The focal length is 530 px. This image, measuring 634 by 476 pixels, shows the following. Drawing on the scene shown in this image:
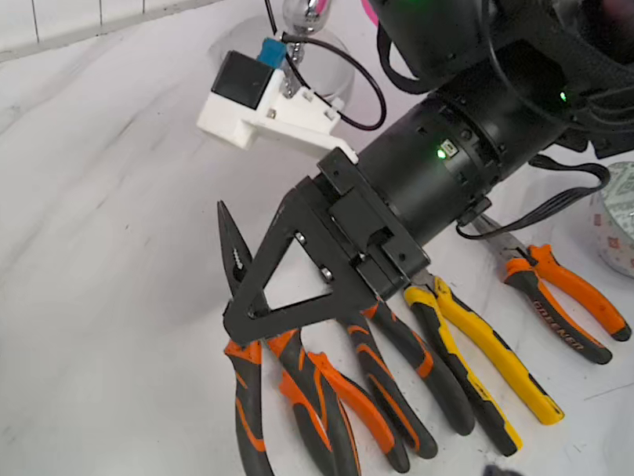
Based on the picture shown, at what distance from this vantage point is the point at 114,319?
364 mm

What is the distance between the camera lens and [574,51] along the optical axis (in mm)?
211

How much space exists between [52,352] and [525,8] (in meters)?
0.323

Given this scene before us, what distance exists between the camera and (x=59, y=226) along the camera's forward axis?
388 mm

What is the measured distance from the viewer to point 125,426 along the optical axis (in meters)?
0.331

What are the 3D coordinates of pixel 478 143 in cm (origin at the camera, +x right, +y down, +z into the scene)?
(6.6, -3.9, 24.3)

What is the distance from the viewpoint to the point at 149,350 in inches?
14.21

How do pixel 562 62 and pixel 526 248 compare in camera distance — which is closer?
pixel 562 62

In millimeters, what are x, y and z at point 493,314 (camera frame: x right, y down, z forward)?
(137, 56, 477)

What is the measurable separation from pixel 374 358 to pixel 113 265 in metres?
0.201

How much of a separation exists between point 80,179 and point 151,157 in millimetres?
67

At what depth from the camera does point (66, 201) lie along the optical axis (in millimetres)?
401

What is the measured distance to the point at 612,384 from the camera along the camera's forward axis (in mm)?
475

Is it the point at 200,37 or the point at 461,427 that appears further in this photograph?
the point at 200,37

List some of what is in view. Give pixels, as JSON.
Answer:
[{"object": "long-nosed pliers", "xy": [251, 432]}]

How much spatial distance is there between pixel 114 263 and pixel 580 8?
1.047ft

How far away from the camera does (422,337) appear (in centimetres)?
43.5

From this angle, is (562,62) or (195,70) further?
(195,70)
